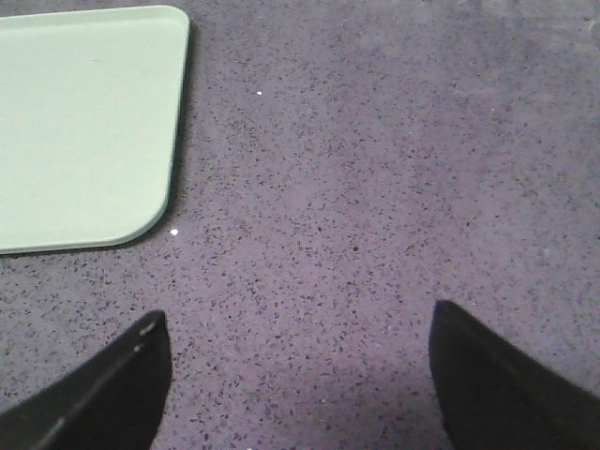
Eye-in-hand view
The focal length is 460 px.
1. Work out how far pixel [217, 390] is from the camera's viewpoint. Tell me briefly.
Its depth is about 9.6 inches.
2. distance from camera to pixel [304, 67]? Tell me briefly.
It's about 15.6 inches away.
3. how far away is pixel [33, 403] from the camera in this shot
Tell me briefly.
Roughly 2.9 inches from the viewpoint.
4. Please tell me the depth of pixel [262, 230] as seen from the camera. Tell me briefly.
Its depth is about 11.8 inches.
5. camera to pixel [104, 257] distance pls
Tell me briefly.
11.6 inches or so.
6. From where this photo was taken, how far away is pixel [256, 369]? Tell me briefly.
Roughly 9.8 inches.
7. Checking: how far is pixel [33, 403] from pixel [262, 230]? Tell me briefly.
Around 9.0 inches.
